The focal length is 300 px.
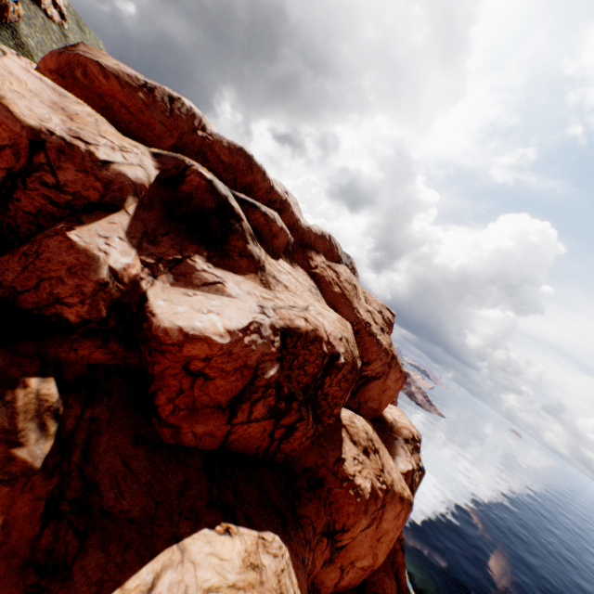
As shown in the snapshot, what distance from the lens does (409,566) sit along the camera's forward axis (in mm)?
41094

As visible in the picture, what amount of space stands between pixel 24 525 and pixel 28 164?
49.9 feet

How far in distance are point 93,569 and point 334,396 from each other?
573 inches

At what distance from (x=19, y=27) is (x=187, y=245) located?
2247 inches

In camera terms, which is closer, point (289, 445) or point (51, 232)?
point (51, 232)

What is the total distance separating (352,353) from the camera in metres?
21.8

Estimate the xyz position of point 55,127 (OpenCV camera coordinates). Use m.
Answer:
(-12.41, -8.69, 15.24)

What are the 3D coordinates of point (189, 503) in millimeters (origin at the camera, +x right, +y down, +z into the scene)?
(-4498, 8664, 12461)

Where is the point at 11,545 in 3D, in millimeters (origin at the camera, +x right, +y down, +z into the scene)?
(-8618, 7497, 8969)

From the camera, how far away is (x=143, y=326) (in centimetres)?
1366

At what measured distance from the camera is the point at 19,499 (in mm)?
9562

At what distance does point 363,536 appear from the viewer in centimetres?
2455

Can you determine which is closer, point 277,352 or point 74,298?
point 74,298

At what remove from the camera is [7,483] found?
955cm

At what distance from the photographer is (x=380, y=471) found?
24938 millimetres

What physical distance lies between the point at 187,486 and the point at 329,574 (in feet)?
63.3

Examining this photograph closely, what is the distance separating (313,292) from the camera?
28.1m

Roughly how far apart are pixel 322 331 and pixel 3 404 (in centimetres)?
1504

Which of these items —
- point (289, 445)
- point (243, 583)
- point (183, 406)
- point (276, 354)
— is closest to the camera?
point (243, 583)

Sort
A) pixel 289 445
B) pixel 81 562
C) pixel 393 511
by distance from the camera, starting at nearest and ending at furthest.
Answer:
pixel 81 562
pixel 289 445
pixel 393 511

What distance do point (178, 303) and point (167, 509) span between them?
888 cm

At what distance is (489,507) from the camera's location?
79000mm

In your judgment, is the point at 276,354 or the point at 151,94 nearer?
the point at 276,354
